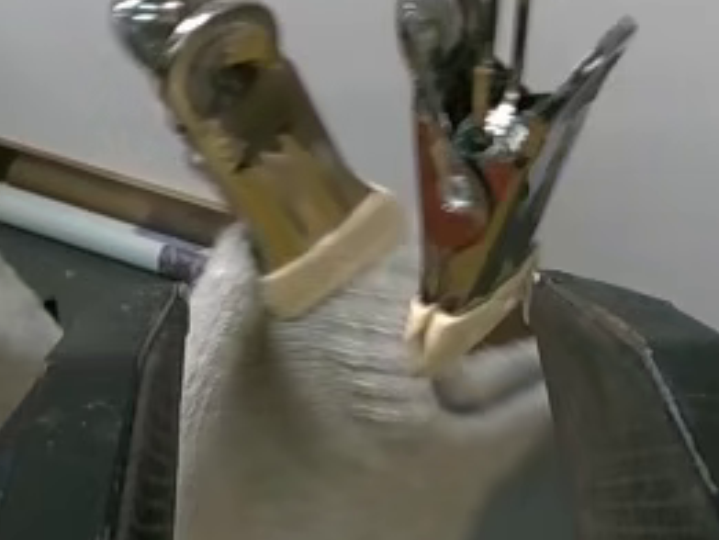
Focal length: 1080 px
Say the depth of point (695, 392). Measure in cm.
=> approx. 7.7 cm
I'm trying to figure out if point (67, 392) or point (389, 213) is closer to the camera. Which?
=> point (67, 392)
Let me know the depth of point (342, 185). Measure in cm.
=> approx. 15.2 cm
Work out how far point (207, 73) is from the camera's viewpoint. Measure in cm.
=> approx. 13.6 cm
